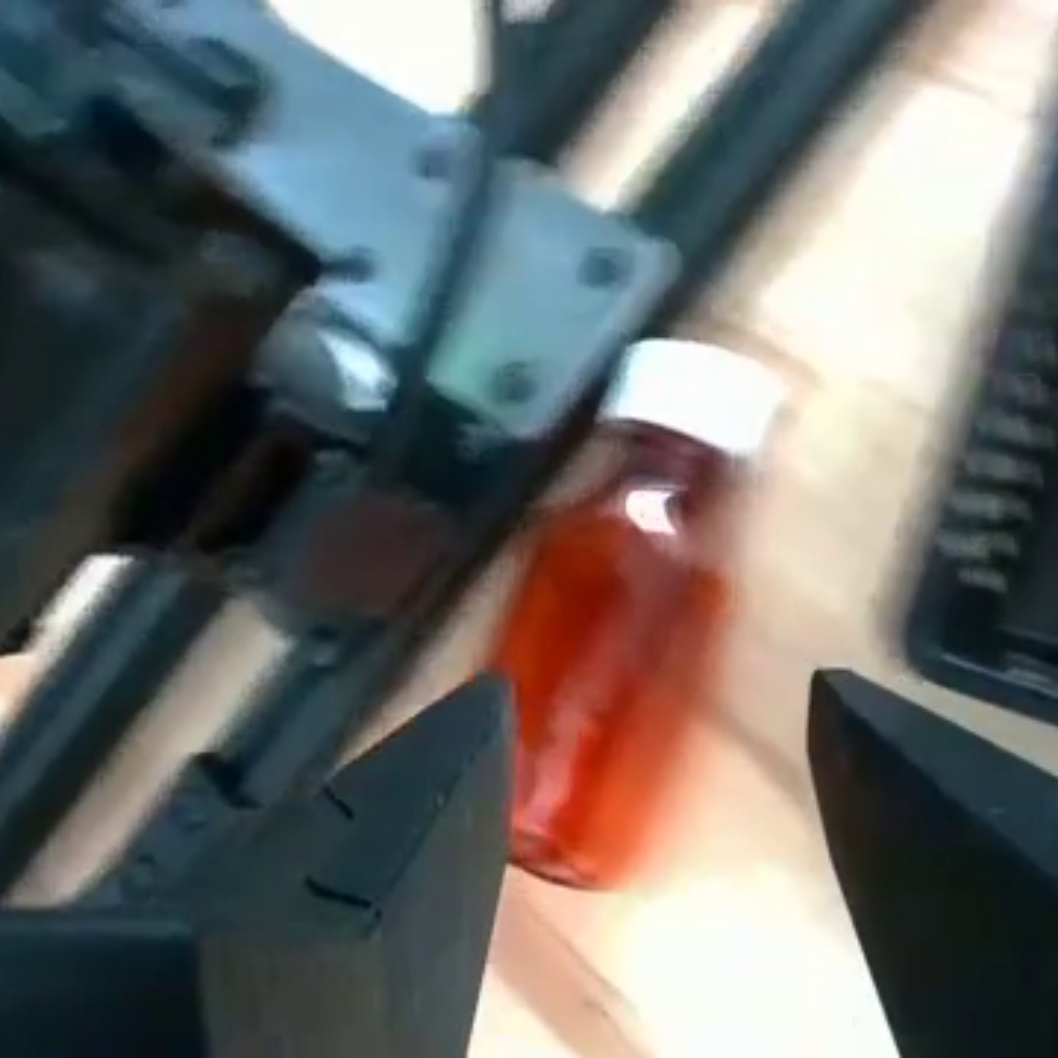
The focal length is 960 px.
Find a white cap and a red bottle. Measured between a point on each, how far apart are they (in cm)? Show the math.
White cap: pixel (697, 392), depth ~ 18.3 cm
Red bottle: pixel (606, 656), depth ~ 18.1 cm
Difference across the image ~ 5.3 cm
Depth difference = 18.3 - 18.1 = 0.2 cm
Distance = sqrt(difference across the image**2 + depth difference**2) = sqrt(5.3**2 + 0.2**2) = 5.3 cm
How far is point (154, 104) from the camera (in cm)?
10.5
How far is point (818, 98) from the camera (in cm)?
19.9
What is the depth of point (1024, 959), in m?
0.06
